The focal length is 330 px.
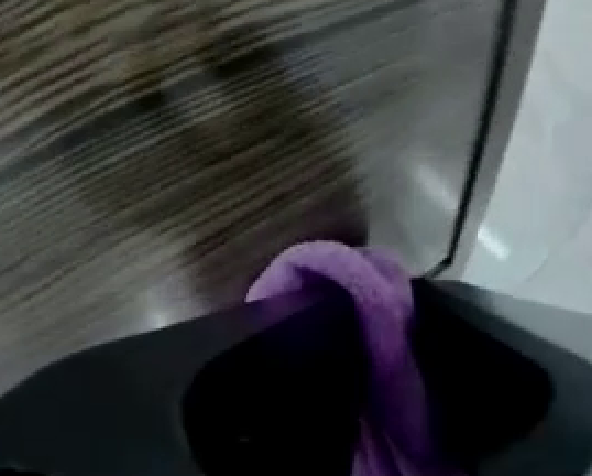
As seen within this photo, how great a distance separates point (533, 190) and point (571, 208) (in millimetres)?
62

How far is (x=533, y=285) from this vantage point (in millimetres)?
363

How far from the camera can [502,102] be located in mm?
87

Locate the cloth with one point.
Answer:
(377, 380)

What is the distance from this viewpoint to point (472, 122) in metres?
0.09

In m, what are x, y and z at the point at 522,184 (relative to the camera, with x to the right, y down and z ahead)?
(0.336, -0.062, 0.424)

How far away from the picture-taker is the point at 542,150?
43.8 cm

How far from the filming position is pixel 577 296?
13.24 inches

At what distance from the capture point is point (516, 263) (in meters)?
0.38

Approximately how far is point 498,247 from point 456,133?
0.38 meters

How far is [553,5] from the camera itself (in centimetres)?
63.5

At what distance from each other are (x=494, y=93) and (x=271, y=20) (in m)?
0.07

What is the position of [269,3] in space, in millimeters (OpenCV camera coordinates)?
(-6, -36, 45)

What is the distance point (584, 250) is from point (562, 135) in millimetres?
227

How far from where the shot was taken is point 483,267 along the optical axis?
1.288 feet
